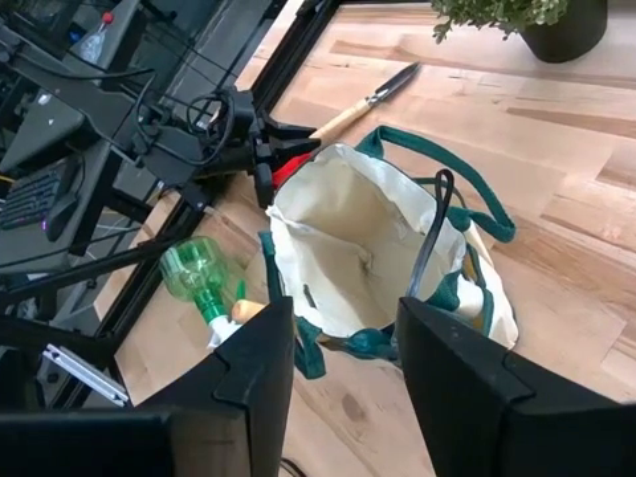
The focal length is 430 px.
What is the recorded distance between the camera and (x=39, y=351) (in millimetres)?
676

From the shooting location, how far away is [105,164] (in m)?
1.05

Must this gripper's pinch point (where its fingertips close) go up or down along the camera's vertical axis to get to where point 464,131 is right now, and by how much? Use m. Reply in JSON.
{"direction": "up", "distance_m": 0.136}

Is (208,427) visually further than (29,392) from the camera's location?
No

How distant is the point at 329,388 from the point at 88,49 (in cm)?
126.9

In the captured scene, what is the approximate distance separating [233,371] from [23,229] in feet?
4.41

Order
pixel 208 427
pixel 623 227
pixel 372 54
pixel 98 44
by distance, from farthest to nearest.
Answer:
pixel 98 44 > pixel 372 54 > pixel 623 227 > pixel 208 427

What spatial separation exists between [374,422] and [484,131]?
0.32 meters

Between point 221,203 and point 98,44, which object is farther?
point 98,44

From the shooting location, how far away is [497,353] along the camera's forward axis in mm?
74

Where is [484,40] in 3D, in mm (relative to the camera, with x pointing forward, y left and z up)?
(510, -198, 236)

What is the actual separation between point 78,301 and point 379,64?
287.7cm

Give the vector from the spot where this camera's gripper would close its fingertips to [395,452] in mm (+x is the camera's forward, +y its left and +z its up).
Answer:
(270, -60, -171)

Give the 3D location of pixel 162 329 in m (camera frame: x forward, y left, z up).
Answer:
(0.691, 0.253, -0.147)

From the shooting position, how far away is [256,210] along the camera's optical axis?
0.66 m

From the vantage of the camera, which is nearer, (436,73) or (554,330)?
(554,330)

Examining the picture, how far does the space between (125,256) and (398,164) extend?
476 mm

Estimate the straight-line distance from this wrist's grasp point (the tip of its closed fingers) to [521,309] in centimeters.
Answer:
30.5

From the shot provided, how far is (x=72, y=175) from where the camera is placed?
3.509 feet

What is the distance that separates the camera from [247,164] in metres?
0.56

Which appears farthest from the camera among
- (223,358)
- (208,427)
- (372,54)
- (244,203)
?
(244,203)

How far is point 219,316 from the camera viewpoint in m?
0.57

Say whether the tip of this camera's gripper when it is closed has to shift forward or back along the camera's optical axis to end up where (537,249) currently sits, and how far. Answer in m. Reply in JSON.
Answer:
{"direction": "forward", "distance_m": 0.266}

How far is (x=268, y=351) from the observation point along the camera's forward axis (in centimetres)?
7.4

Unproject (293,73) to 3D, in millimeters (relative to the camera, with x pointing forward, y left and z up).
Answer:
(754, 43, 291)

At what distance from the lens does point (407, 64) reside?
1.899 feet
